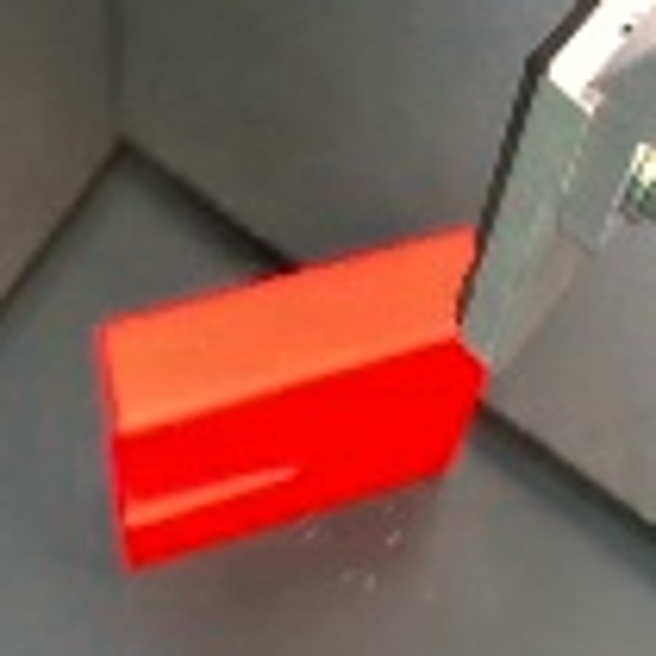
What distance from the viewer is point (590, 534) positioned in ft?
1.00

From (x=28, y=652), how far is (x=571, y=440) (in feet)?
0.53

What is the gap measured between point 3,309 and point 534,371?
0.17 metres

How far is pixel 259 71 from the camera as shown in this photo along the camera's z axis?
0.32 meters

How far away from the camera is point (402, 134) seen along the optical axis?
30.6 centimetres

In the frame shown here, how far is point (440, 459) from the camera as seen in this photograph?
29.6cm

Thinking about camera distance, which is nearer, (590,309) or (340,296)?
(340,296)

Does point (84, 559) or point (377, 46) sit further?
point (377, 46)

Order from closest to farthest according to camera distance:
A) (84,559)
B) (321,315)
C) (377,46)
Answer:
(321,315) → (84,559) → (377,46)

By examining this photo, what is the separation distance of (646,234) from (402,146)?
7.2 centimetres

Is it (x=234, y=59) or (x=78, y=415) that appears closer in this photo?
(x=78, y=415)

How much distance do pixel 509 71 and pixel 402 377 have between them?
86mm

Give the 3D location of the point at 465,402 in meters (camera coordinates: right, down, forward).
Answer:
(0.037, 0.015, 0.278)

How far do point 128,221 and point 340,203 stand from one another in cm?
7.3

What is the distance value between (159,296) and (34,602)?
3.37 inches

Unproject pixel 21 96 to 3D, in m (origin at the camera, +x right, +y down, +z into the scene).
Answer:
(-0.098, -0.055, 0.302)

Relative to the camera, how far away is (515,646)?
28.6 centimetres

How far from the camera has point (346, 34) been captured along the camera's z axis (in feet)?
1.01

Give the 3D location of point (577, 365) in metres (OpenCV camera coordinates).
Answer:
(0.072, 0.008, 0.298)

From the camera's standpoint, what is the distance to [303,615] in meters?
0.28

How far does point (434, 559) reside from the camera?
0.29 m

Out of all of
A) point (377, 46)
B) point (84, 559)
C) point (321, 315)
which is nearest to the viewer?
point (321, 315)

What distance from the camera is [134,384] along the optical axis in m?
0.23
